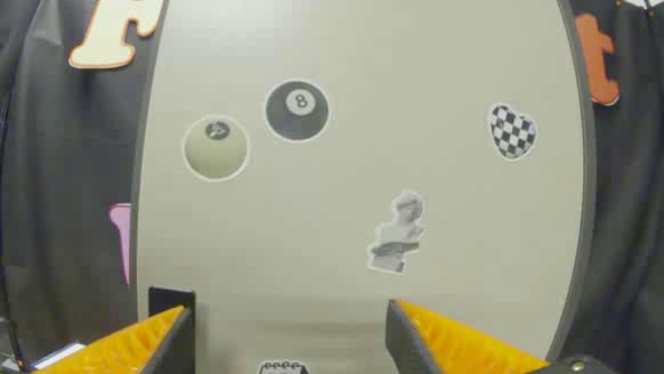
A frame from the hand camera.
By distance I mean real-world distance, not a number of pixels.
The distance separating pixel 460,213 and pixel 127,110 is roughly 67.0 cm.
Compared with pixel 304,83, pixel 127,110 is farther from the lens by 44.6 cm.
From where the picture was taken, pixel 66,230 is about 61.7 cm away.
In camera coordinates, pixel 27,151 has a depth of 60.6 cm.
